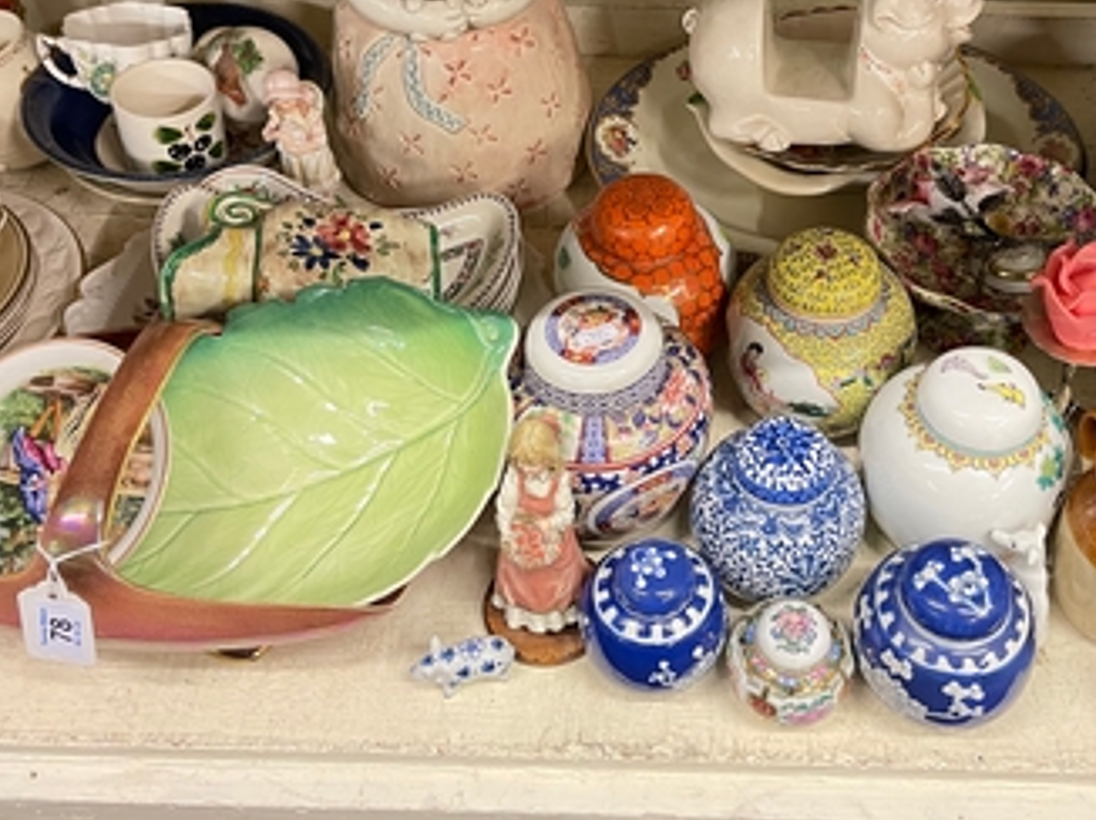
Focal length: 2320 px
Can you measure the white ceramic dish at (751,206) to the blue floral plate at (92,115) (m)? 0.42 metres
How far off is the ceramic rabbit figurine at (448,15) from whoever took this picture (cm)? 132 centimetres
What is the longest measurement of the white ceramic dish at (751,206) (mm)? 313 millimetres
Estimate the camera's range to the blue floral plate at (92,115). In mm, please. 1478 millimetres
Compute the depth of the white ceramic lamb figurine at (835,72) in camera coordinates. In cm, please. 138 centimetres
